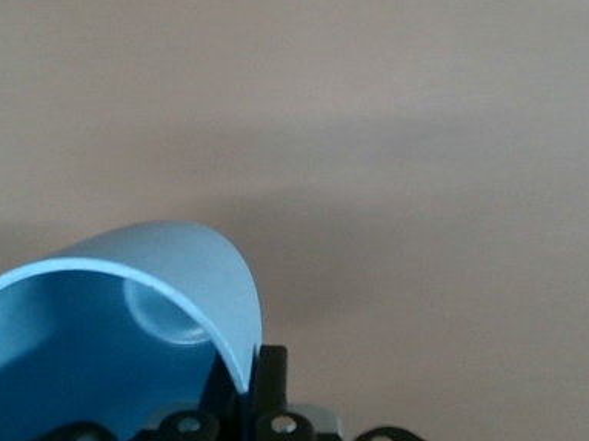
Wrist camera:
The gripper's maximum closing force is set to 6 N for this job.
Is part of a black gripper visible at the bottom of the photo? Yes, part of a black gripper shows along the bottom edge.
For this image, is the camera closer to the surface at (34, 243) or not, when compared with the surface at (465, 46)? Yes.
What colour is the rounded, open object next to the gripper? It is light blue.
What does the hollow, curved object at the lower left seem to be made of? Smooth plastic
Give me the direct distance from the cup wall seen at (229, 332) to the surface at (465, 46). Use centimeters. Leave out the unit. 32.4
How far does the surface at (306, 392) lie from the point of view of this shot in centimeters? Leave out the unit. 37.7
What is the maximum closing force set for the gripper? The maximum closing force is set to 6 N.
How much distance separates the camera from the cup wall seen at (229, 332) in centimeters? Leave out the unit. 13.8
